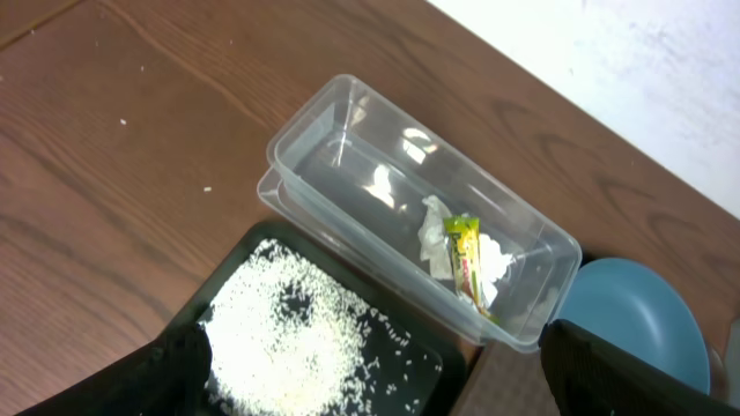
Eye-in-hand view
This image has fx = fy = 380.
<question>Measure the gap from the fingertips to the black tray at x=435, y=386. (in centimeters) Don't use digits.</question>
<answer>Thirty-six centimetres</answer>
